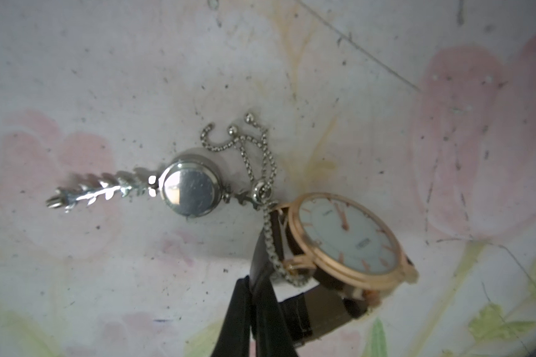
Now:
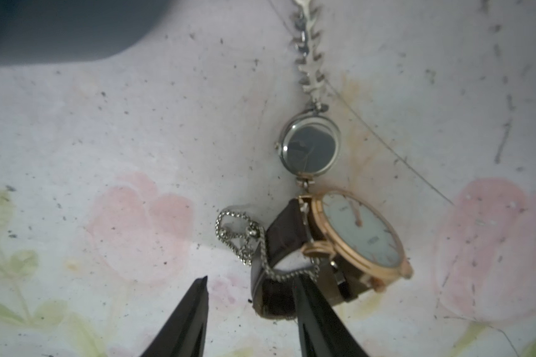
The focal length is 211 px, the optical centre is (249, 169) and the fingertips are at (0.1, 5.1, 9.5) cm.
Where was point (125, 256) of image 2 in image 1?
[48, 226]
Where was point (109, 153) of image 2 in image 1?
out of view
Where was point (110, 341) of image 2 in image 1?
[63, 339]
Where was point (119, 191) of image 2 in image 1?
[14, 139]
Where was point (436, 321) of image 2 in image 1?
[428, 248]
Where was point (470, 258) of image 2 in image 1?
[452, 159]
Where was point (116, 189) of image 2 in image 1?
[10, 138]
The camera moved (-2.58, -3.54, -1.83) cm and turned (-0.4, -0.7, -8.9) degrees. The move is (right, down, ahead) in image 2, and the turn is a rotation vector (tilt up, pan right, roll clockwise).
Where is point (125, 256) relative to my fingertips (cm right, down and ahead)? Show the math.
Same point in image 1: (48, 226)
Lens distortion: small
Corrected for the turn = (48, 226) rotated by (0.4, 0.7, 8.9) degrees = (47, 193)
Disparity in x = 47 - 125 = -78 px
Pixels from centre = 47 - 249 = -202 px
Depth = (focal length · move right - pixels from centre · move ahead) / disparity = (211 · (-2.58) - (-202) · (-1.83)) / (-78) = (-544.38 - 369.66) / (-78) = -914.04 / (-78) = 11.7 cm
Right of the camera ≈ -6.9 cm
Down from the camera ≈ 4.5 cm
From the fingertips = (right, down, depth) - fingertips = (-6.9, 4.5, 11.7) - (0.1, 5.1, 9.5) = (-7.0, -0.6, 2.2) cm
Between the fingers? no
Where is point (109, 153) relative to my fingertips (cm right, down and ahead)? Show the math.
Same point in image 1: out of view, so can't triangulate
Estimated depth ≈ 9.5 cm
Right of the camera = (x - centre x) · depth / focal length = (109 - 249) · 9.5 / 211 = -6.3 cm
Down from the camera = (y - centre y) · depth / focal length = (153 - 169) · 9.5 / 211 = -0.7 cm
From the fingertips = (right, down, depth) - fingertips = (-6.3, -0.7, 9.5) - (0.1, 5.1, 9.5) = (-6.4, -5.8, 0.0) cm
Between the fingers? no
